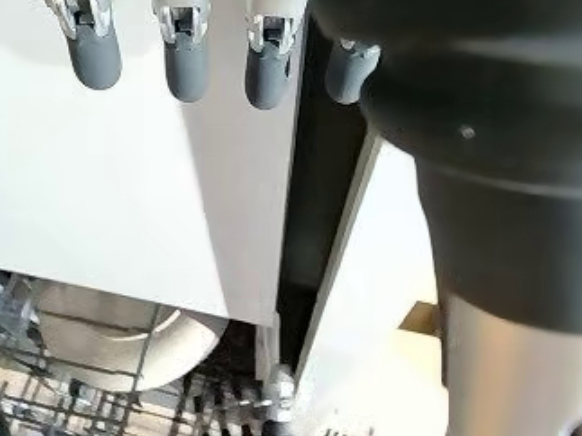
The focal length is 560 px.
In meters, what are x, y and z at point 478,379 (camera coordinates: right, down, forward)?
(0.024, 0.021, 0.078)

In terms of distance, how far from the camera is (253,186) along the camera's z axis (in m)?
0.252

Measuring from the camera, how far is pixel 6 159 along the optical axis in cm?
26.1

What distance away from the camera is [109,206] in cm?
28.8

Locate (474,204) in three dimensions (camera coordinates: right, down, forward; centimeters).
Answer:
(1.9, -0.1, 6.2)

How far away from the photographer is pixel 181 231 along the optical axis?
0.302 m

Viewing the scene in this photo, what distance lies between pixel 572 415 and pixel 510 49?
4.8cm

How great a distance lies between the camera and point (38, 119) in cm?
23.0

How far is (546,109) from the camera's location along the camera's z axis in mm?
52

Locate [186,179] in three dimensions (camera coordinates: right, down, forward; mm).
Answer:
(-48, -18, 255)

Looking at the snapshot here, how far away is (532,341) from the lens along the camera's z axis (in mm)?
69

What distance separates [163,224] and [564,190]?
25.9cm

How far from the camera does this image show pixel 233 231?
0.294 m

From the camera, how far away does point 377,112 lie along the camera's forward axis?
64 mm
